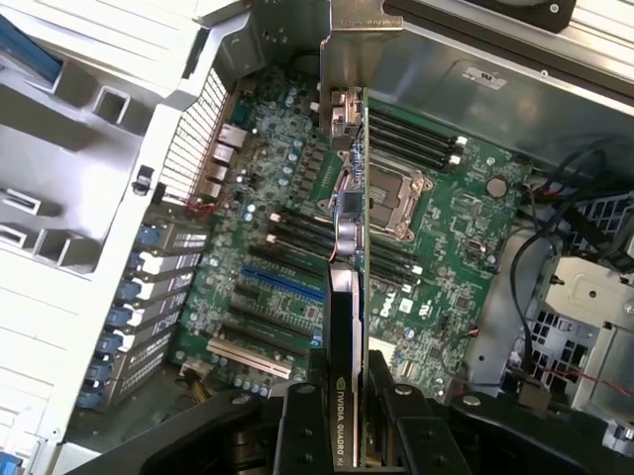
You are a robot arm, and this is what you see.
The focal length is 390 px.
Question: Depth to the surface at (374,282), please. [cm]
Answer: 39.5

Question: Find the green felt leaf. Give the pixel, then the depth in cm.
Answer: No green felt leaf in view

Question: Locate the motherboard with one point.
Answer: (288,198)

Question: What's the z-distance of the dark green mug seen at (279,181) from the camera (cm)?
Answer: No dark green mug visible

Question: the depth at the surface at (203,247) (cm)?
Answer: 38.7

